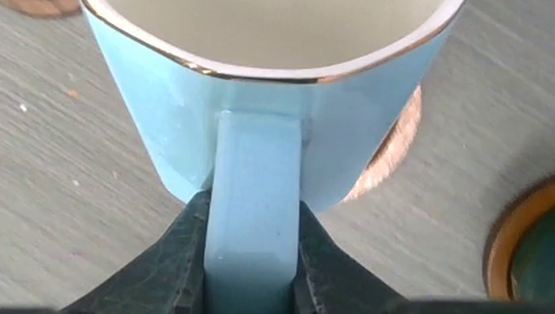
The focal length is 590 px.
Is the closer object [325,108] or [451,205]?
[325,108]

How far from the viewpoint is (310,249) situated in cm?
10.6

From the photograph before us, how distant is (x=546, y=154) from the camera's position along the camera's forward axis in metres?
0.300

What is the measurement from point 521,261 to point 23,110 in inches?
10.71

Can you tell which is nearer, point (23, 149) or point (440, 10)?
point (440, 10)

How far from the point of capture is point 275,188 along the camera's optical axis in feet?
0.349

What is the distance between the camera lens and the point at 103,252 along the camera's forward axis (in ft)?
1.103

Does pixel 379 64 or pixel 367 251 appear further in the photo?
pixel 367 251

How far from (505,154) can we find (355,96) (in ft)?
0.722

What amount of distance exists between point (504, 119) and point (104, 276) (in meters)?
0.237

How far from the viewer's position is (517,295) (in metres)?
0.296

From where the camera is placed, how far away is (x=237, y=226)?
0.344 feet

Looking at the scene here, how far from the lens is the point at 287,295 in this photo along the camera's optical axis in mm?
104

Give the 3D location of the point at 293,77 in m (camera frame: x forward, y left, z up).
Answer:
(0.100, -0.003, 0.014)

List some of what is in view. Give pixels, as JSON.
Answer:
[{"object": "light blue cup", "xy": [265, 11]}]

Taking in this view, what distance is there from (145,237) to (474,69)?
0.650 feet

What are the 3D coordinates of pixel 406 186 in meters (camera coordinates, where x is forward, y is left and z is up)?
(0.311, -0.068, -0.015)

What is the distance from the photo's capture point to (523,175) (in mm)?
304
